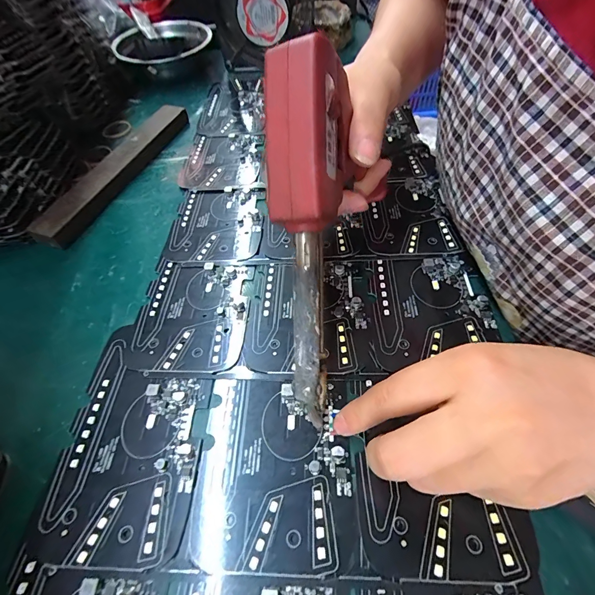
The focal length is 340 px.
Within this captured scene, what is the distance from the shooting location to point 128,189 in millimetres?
319

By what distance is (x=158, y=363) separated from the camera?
0.210 meters

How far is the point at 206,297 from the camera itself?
0.240 m

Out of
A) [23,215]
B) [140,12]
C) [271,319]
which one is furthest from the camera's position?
[140,12]

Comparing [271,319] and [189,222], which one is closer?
[271,319]

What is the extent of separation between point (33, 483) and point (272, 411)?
129 millimetres

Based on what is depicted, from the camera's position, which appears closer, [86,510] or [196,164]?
[86,510]

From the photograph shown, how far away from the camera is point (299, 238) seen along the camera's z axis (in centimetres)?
15.8

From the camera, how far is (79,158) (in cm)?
33.8

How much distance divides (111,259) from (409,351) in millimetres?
236

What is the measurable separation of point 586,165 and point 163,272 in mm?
257

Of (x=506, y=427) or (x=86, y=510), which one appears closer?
(x=506, y=427)

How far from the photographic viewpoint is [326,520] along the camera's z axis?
0.518ft

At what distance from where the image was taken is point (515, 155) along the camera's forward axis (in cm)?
16.4

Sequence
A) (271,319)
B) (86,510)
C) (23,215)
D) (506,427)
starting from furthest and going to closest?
(23,215), (271,319), (86,510), (506,427)

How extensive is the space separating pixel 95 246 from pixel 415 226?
0.261 metres

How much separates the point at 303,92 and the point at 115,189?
0.799ft

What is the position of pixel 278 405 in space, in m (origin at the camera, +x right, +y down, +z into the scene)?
(-0.011, 0.062, 0.192)

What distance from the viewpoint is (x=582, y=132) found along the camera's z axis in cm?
14.6

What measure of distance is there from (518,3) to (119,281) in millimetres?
288

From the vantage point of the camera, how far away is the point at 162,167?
339 millimetres

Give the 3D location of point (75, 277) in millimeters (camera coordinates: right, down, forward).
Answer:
(-173, -16, 261)

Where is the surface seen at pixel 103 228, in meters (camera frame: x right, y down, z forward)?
(-0.169, -0.060, 0.291)
